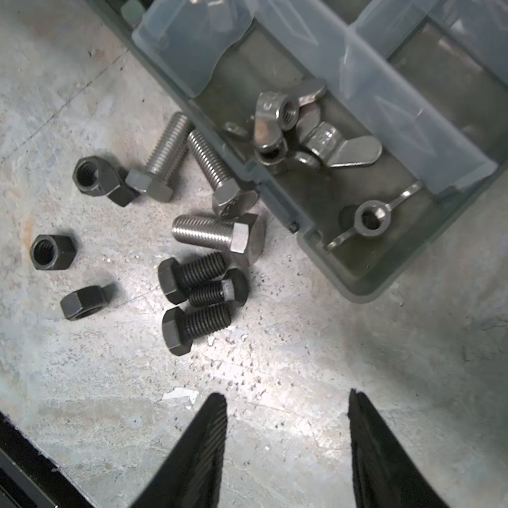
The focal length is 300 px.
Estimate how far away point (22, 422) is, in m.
0.190
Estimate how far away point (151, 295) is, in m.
0.181
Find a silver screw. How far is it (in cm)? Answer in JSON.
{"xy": [233, 200], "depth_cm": 15.5}
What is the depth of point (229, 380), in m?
0.171
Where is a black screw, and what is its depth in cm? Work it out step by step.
Pixel: (183, 326)
Edge pixels: (163, 332), (225, 327)
Size in the image = √((225 - 163)² + (332 - 327)²) = 62 px
True size ≈ 3.2 cm
Distance from the camera = focal length × true size / size in the image = 300 × 3.2 / 62 = 15.5 cm
